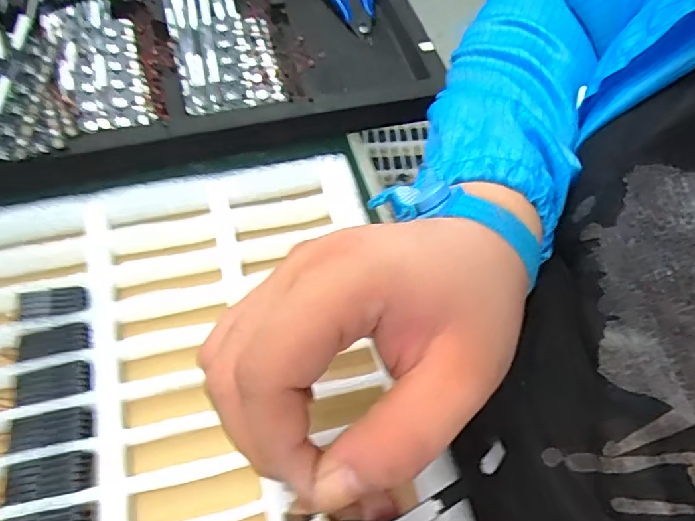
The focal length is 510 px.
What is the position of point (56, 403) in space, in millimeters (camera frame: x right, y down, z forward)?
(-156, 77, 260)

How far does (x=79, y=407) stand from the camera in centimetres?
26.2

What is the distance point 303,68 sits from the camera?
0.454 m

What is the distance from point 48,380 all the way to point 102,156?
19.0 centimetres

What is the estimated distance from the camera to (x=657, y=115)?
8.36 inches

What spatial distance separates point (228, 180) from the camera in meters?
0.336

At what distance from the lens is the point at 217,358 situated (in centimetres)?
16.9

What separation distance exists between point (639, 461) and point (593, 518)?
0.120 feet

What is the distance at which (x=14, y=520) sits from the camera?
230mm

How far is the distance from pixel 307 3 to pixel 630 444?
1.596 ft

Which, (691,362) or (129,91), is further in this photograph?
(129,91)

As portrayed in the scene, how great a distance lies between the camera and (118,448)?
0.842 ft

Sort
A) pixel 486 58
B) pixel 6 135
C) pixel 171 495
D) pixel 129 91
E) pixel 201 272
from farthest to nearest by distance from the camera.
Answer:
pixel 129 91 > pixel 6 135 > pixel 201 272 > pixel 486 58 > pixel 171 495

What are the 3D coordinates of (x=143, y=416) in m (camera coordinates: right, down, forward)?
(-0.117, 0.089, 0.280)

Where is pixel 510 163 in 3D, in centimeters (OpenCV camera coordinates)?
(7.1, -4.2, 22.7)

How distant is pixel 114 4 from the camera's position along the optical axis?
46.3 cm

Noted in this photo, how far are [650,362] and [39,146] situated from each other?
1.330ft

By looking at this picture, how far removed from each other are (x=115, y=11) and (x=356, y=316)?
1.493 feet

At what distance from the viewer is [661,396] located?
20.2 cm

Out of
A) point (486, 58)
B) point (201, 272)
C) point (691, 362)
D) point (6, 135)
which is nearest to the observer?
point (691, 362)

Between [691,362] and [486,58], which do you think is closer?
[691,362]

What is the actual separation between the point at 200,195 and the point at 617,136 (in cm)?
24.2
